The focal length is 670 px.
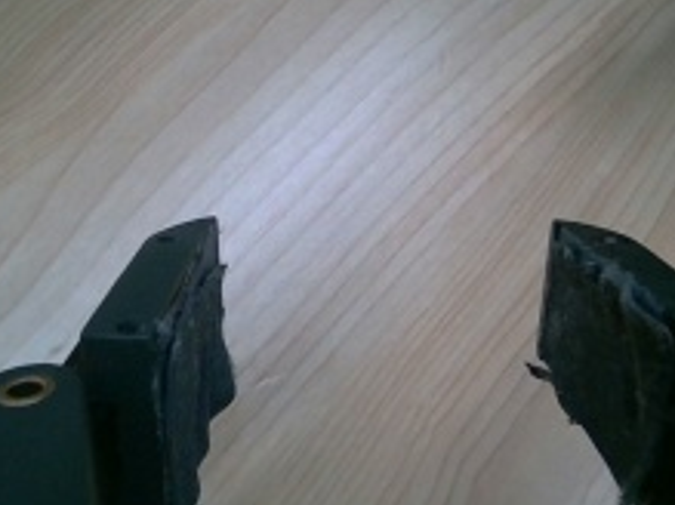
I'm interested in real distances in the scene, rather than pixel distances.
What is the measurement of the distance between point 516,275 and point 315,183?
5.3 cm

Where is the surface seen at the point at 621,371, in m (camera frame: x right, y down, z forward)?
(0.036, 0.015, 0.085)

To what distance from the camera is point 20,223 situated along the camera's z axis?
147 millimetres

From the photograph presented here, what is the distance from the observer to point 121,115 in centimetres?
16.1

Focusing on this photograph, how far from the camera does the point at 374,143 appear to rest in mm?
170

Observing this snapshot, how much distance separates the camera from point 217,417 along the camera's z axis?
141 mm

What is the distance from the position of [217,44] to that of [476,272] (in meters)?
0.087

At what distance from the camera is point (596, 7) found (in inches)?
7.80

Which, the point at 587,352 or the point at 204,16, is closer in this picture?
the point at 587,352

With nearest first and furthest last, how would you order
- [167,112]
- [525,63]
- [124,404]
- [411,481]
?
1. [124,404]
2. [411,481]
3. [167,112]
4. [525,63]

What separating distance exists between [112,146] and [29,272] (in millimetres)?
35

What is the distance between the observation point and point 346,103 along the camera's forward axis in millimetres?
172

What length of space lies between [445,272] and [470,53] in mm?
65

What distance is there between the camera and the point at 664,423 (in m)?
0.075

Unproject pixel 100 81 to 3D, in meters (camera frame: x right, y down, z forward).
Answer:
(-0.058, -0.042, 0.163)

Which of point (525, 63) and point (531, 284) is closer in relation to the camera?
point (531, 284)

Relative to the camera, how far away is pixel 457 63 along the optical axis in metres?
0.183

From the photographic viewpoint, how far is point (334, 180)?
164 mm

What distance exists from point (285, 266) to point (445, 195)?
45 mm

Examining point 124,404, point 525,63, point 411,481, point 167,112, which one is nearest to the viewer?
point 124,404

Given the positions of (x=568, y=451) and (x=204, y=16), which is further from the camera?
(x=204, y=16)

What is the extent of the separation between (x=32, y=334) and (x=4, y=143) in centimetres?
4.7

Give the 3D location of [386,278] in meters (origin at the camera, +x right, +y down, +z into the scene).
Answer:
(0.011, 0.006, 0.157)
